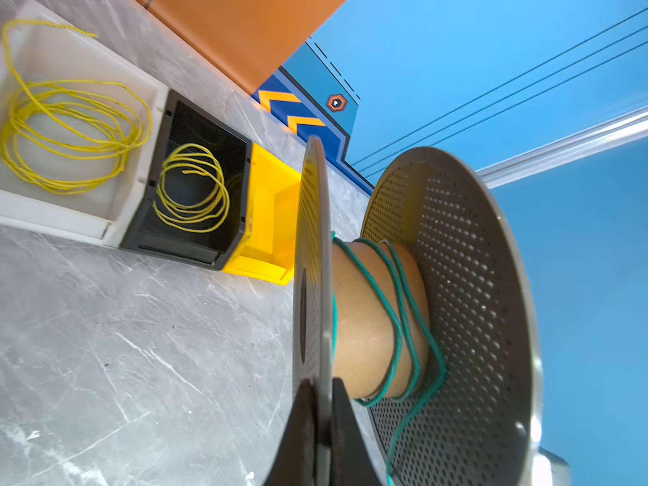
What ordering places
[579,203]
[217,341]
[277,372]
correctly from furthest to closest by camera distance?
[579,203]
[277,372]
[217,341]

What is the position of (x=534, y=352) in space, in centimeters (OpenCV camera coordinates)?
(6.3, 3.0, 8.3)

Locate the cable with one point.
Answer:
(400, 322)

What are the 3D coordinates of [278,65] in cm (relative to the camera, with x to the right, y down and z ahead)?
(-8.8, -32.1, 51.8)

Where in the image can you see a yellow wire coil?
(68,126)

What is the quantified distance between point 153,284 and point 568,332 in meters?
0.808

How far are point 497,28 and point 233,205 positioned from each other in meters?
0.521

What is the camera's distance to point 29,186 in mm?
265

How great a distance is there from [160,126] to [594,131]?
0.899 meters

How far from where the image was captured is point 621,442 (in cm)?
52.2

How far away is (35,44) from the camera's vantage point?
9.90 inches

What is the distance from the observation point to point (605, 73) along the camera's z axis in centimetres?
53.4

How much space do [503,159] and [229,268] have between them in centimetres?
77.2

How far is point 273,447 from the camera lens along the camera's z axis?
41.2cm

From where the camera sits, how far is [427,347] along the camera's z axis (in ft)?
0.437

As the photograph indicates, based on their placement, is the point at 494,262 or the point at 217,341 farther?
the point at 217,341

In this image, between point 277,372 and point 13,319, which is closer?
point 13,319

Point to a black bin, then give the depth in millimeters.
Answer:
[195, 252], 344 millimeters

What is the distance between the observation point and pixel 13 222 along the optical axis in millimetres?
233

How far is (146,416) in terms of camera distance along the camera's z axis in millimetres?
301
